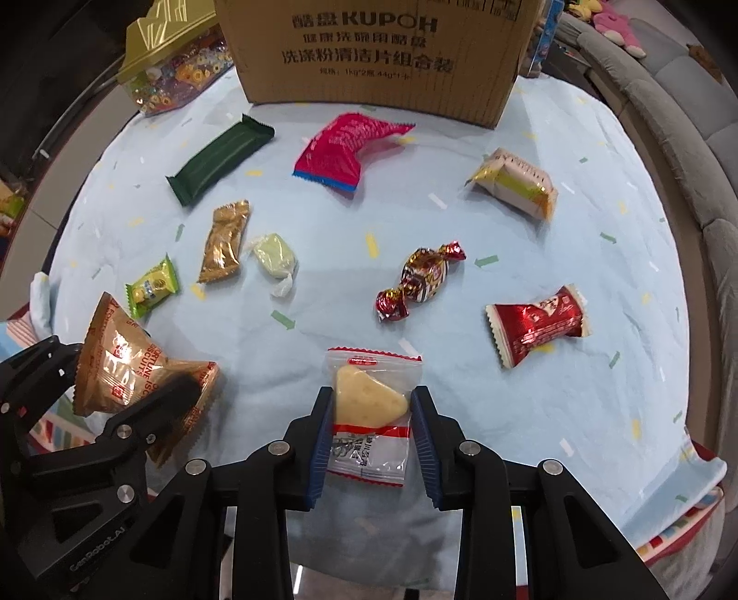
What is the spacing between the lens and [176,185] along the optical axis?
6.65 inches

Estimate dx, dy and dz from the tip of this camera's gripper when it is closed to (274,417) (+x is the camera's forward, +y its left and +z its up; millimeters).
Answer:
(3, 52, -14)

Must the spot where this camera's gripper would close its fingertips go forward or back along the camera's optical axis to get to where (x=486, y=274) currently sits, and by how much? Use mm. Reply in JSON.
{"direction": "forward", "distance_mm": 22}

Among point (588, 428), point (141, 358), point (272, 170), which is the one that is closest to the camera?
point (141, 358)

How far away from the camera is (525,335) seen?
12.7cm

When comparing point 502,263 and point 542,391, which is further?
point 502,263

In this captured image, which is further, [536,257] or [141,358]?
[536,257]

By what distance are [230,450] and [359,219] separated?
150 millimetres

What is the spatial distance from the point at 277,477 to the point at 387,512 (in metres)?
0.08

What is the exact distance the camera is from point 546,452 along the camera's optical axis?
0.404ft

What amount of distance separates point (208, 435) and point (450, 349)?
140 mm

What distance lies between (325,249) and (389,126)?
0.09 metres

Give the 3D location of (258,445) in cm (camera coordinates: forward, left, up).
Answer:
(12.8, 5.9, -6.6)

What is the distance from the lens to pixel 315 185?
170 millimetres

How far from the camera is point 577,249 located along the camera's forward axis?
15.5cm

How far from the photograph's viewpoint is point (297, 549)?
0.11 meters

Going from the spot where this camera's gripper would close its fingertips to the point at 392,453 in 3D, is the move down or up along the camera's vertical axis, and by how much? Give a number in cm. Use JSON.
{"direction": "down", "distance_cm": 2.1}

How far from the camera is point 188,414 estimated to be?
109 millimetres

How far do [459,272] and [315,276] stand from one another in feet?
0.26

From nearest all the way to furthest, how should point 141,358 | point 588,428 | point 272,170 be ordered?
point 141,358
point 588,428
point 272,170

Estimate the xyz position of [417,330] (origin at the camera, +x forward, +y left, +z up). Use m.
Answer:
(0.144, -0.022, -0.006)

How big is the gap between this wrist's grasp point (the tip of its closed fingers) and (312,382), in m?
0.03

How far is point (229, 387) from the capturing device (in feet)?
0.45

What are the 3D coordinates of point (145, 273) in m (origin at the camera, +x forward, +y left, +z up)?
(0.158, 0.167, 0.033)

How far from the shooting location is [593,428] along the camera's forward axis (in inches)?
4.89
